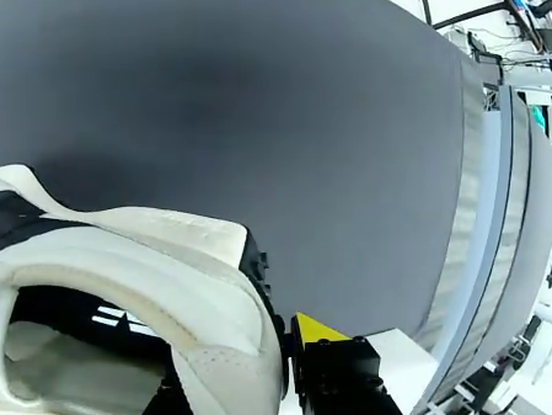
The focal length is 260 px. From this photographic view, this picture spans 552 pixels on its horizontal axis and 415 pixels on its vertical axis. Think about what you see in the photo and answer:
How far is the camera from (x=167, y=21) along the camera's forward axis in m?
0.261

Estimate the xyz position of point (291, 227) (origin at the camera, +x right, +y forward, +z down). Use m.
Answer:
(0.023, 0.366, 0.028)

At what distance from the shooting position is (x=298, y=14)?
0.311 meters

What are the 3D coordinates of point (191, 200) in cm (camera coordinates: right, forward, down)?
(-10.7, 31.7, -1.0)

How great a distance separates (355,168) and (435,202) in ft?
0.725

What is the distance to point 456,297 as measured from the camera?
0.561m

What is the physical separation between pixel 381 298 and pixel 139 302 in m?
0.480

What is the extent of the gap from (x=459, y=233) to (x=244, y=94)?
0.555 meters

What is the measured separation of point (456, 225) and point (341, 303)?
0.341 metres

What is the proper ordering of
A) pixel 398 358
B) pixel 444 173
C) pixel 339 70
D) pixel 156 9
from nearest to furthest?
pixel 156 9
pixel 339 70
pixel 398 358
pixel 444 173

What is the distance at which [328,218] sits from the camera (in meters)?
0.382

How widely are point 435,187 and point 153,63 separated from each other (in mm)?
530

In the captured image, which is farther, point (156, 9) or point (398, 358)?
point (398, 358)

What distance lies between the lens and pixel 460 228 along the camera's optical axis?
505 millimetres

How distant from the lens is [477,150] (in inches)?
19.27

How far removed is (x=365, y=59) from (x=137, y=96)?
347 mm

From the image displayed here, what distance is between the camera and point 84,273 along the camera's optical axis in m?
0.064

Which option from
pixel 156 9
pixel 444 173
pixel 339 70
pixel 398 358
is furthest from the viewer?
pixel 444 173

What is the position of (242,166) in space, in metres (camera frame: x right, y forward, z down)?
(-0.043, 0.330, -0.052)

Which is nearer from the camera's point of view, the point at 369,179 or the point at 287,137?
the point at 287,137

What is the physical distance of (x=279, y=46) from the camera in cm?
31.4

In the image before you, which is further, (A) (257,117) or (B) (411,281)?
(B) (411,281)

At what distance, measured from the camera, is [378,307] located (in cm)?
45.2
